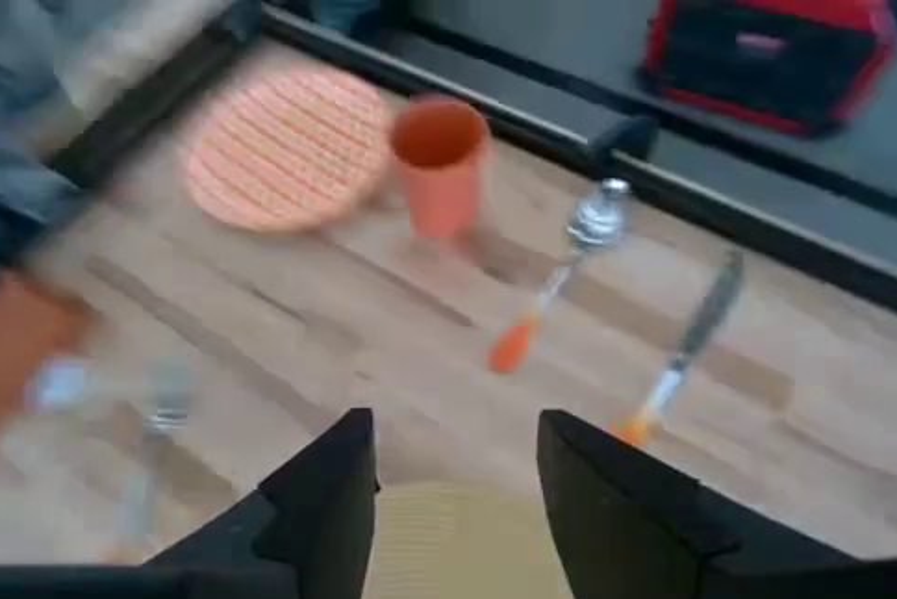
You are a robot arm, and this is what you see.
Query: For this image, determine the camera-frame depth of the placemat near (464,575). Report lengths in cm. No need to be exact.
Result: 42cm
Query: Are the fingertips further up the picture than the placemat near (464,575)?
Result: yes
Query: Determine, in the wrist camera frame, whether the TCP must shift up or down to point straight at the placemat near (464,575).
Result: down
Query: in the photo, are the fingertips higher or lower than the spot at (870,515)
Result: higher
